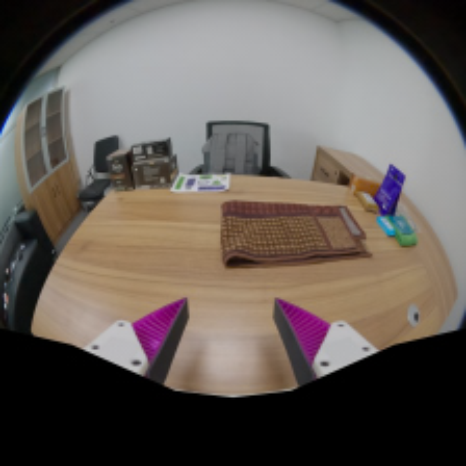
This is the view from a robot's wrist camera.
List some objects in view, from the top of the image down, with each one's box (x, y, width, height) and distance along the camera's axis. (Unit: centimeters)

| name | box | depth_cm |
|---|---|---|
| black office chair | [191, 121, 98, 58] | 96.8 |
| gray backpack | [202, 133, 58, 42] | 96.9 |
| black office chair | [77, 135, 42, 77] | 149.3 |
| dark cardboard box | [131, 137, 42, 25] | 49.2 |
| wooden cabinet | [310, 146, 44, 39] | 107.1 |
| dark cardboard box | [106, 150, 29, 41] | 49.9 |
| dark cardboard box | [131, 156, 48, 33] | 54.1 |
| white printed booklet | [171, 173, 60, 20] | 60.2 |
| orange box | [350, 175, 31, 23] | 57.7 |
| brown patterned cloth | [221, 200, 151, 66] | 38.8 |
| blue packet | [377, 216, 18, 21] | 44.3 |

